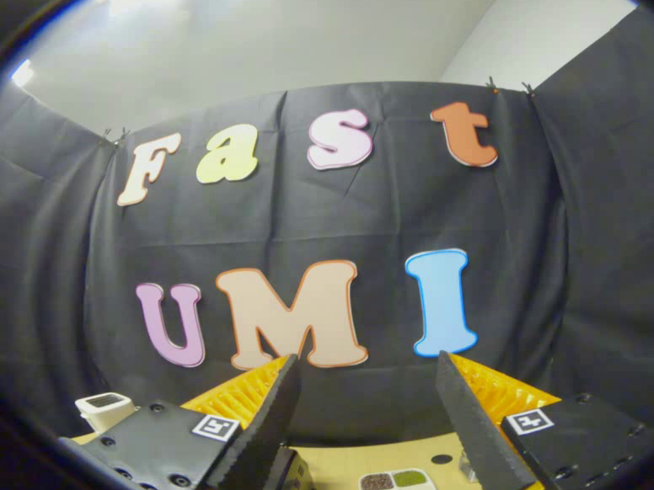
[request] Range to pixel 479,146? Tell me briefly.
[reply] Pixel 479,146 lies at roughly 69.4 cm from the camera.
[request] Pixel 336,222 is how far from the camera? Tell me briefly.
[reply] The distance from the camera to pixel 336,222 is 70.4 cm.
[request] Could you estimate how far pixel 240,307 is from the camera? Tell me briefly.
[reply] The z-distance from the camera to pixel 240,307 is 67.2 cm.
